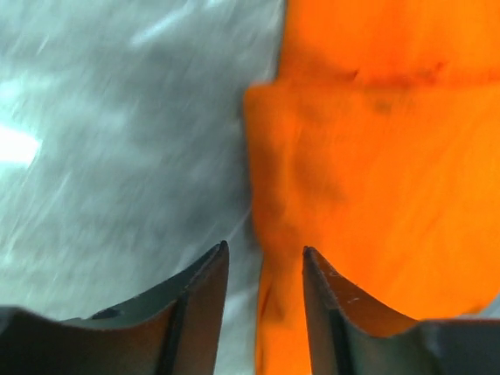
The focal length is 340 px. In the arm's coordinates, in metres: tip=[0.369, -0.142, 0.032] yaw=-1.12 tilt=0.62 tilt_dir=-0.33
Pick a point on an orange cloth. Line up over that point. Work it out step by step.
Orange cloth: pixel (405, 121)
Going straight down, the gripper lands at: (247, 231)
Gap right in the image ≈ 0.071 m
Gap up in the image ≈ 0.050 m
Image right, in the arm's axes = (cos(yaw), sin(yaw)) = (cos(-1.12), sin(-1.12)) = (0.436, -0.900)
Image up, in the arm's axes = (-sin(yaw), cos(yaw)) = (0.900, 0.436)
Move = gap right × image right + gap up × image up = 0.071 × (0.436, -0.900) + 0.050 × (0.900, 0.436) = (0.076, -0.042) m
Target = tip + move = (0.369, -0.142) + (0.076, -0.042) = (0.445, -0.184) m
Distance to move = √(0.076² + (-0.042)²) = 0.087 m
Lined up to begin with (within 0.02 m)? 0.087 ≥ 0.02, so no
